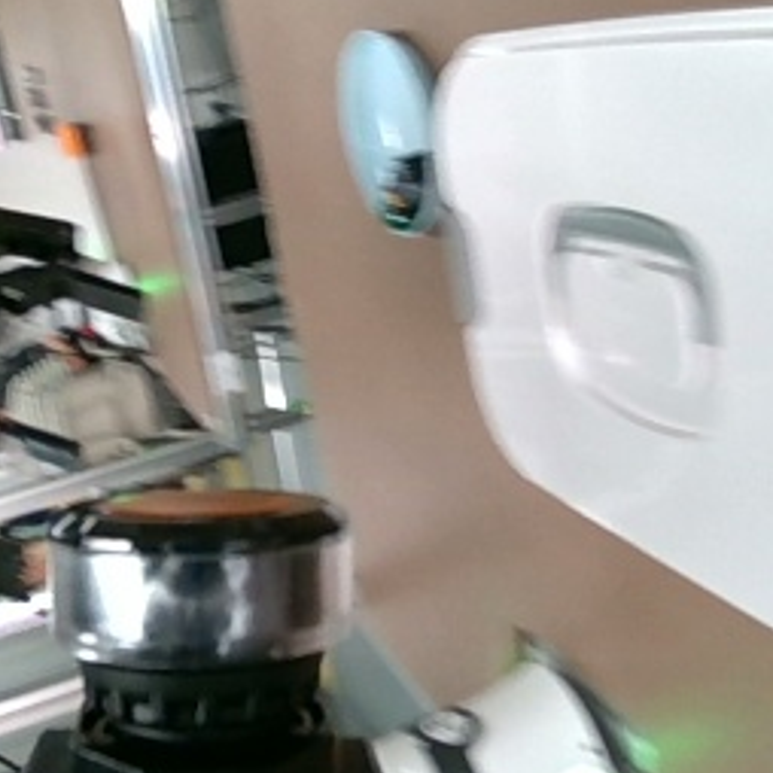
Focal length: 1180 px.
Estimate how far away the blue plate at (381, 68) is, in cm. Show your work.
True size ≈ 17.0 cm
Edges: (381, 33), (391, 225)
Apparent size = √((391 − 381)² + (225 − 33)²) = 192 px
Depth = focal length × true size ÷ apparent size = 1180 × 17.0 ÷ 192 = 104.5 cm
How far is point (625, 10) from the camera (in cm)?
70.2
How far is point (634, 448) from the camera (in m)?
0.53
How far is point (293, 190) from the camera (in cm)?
142.4
